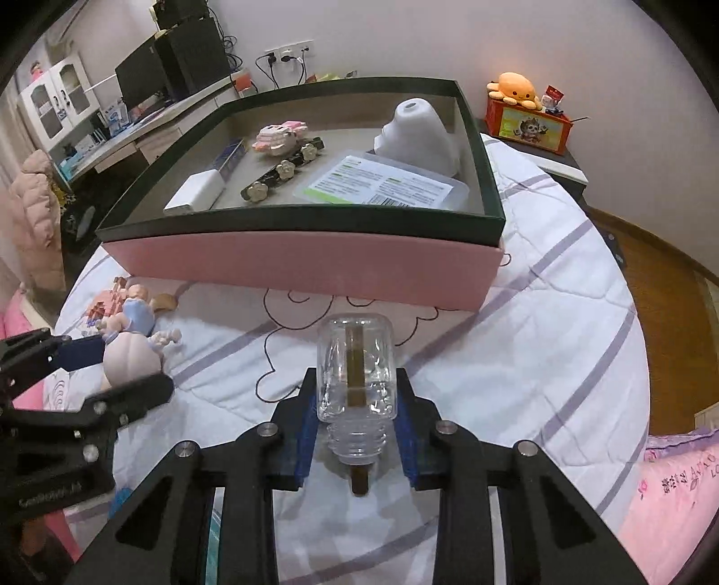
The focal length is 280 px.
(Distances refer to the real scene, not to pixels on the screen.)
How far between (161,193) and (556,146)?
120.6 centimetres

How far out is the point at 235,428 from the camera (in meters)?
0.12

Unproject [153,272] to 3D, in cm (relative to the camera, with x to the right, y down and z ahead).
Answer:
(-15.5, -2.8, 17.2)

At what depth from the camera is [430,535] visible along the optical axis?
0.08 m

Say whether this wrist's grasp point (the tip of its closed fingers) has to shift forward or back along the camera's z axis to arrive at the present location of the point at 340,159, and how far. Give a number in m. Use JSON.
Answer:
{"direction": "forward", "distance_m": 0.028}

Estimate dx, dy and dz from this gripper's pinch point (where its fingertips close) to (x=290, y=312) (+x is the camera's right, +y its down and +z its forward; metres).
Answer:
(-0.035, -0.034, 0.017)

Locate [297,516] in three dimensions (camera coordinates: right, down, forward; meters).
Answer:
(-0.024, 0.089, 0.093)

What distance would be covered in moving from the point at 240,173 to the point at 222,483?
0.854 feet

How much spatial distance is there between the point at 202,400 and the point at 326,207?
0.12 m

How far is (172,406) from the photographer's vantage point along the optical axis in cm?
12.7

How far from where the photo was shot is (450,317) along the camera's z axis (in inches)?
5.16

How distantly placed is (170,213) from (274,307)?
0.478 ft

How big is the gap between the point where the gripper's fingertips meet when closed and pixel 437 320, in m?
0.05

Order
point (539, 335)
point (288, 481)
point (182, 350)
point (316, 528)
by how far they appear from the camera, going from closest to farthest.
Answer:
point (288, 481)
point (316, 528)
point (539, 335)
point (182, 350)

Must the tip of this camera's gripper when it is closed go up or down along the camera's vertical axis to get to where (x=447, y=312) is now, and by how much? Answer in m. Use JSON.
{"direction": "up", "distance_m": 0.034}

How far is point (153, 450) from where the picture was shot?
11.2cm

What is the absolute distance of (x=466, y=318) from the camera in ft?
0.42

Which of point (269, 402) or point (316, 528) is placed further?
point (269, 402)

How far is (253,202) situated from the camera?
0.657ft

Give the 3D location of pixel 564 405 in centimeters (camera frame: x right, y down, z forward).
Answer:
(10.0, 4.6, 9.7)

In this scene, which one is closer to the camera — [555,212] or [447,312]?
[447,312]

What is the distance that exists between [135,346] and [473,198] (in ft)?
0.64

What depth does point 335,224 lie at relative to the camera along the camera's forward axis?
0.345 feet

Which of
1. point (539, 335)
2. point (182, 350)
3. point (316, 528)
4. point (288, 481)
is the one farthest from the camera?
point (182, 350)

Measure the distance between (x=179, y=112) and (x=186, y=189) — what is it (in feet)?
3.07

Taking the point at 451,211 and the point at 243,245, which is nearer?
the point at 451,211

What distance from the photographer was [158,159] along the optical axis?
0.19 m
